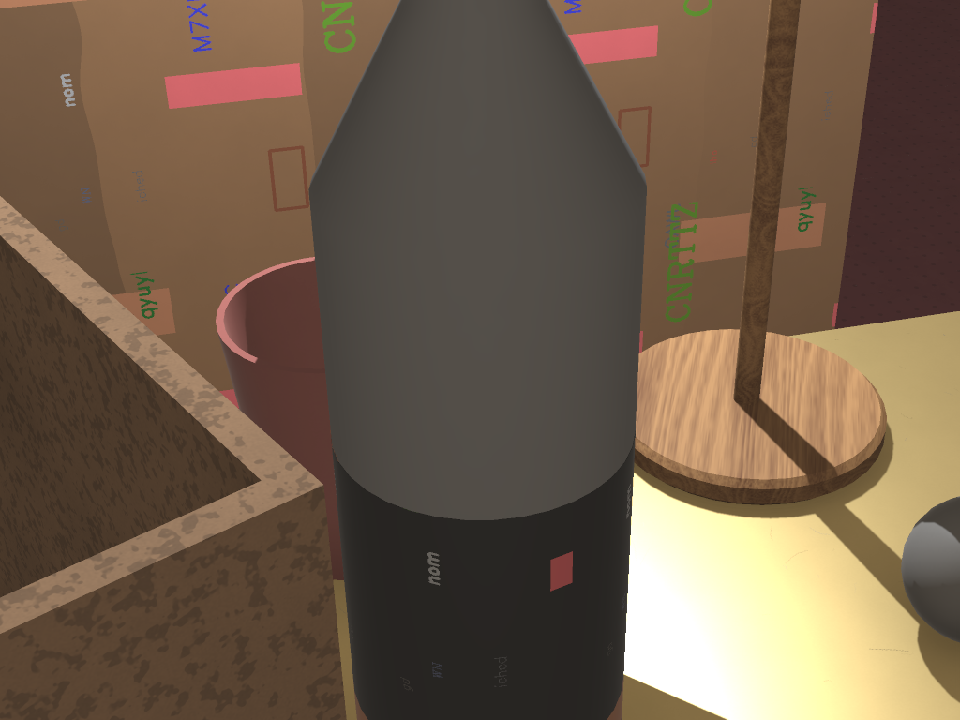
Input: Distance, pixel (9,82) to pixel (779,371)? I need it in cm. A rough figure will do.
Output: 55 cm
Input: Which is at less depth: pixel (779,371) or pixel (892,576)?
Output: pixel (892,576)
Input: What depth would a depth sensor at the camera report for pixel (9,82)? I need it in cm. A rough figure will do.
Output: 96 cm
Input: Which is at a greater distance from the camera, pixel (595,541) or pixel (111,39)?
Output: pixel (111,39)
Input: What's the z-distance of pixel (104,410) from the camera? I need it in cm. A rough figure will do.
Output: 37 cm
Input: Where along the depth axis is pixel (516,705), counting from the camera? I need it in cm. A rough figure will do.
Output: 43 cm
